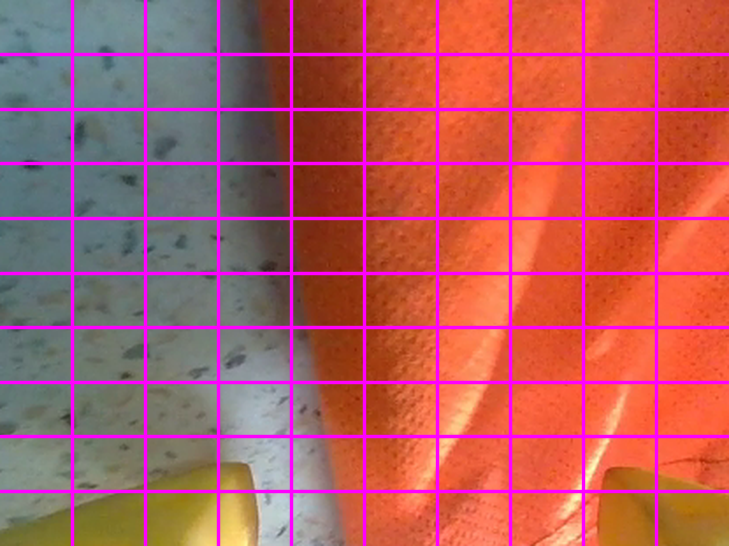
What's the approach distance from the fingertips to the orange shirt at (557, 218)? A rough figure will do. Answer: About 2 cm.
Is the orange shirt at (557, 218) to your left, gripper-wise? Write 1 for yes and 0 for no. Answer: 0
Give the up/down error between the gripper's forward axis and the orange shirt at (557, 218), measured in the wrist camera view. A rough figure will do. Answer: Up: 3 cm.
